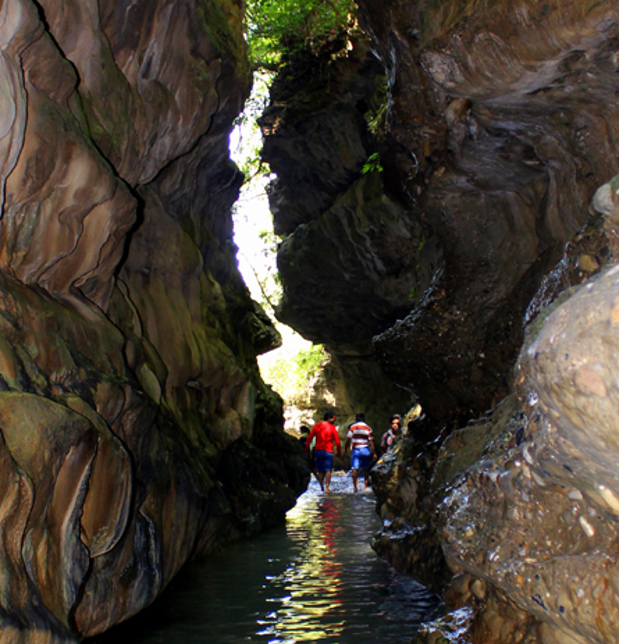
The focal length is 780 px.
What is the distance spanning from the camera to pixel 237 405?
12.6m

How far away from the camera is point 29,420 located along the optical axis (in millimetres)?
4865

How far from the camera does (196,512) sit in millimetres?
9087

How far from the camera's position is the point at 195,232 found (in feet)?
39.8

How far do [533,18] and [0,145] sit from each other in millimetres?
4400

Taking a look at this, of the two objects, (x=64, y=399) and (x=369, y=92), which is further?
(x=369, y=92)

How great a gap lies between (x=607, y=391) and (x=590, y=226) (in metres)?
4.41

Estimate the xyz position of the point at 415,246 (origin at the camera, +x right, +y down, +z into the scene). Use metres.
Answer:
(2.35, -1.65, 17.55)

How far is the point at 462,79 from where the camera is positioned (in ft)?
25.6

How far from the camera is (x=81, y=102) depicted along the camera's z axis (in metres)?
7.44

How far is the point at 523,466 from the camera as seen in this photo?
393cm

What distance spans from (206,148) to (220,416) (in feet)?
13.4

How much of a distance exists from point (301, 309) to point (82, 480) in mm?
15579

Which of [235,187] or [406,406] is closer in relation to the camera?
[235,187]

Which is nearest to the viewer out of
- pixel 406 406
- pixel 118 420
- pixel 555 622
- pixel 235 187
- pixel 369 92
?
pixel 555 622

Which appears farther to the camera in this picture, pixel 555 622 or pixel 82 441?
pixel 82 441

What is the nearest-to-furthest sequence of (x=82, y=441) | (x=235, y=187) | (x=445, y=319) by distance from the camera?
1. (x=82, y=441)
2. (x=445, y=319)
3. (x=235, y=187)

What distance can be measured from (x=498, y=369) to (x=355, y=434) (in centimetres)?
907

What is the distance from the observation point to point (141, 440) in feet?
25.0

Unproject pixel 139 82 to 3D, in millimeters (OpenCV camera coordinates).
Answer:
(-1884, -2644, 8839)

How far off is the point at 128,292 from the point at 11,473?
5.16 metres

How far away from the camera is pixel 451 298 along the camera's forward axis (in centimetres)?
1020

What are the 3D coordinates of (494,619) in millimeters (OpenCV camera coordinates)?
(1107, 1782, 4602)
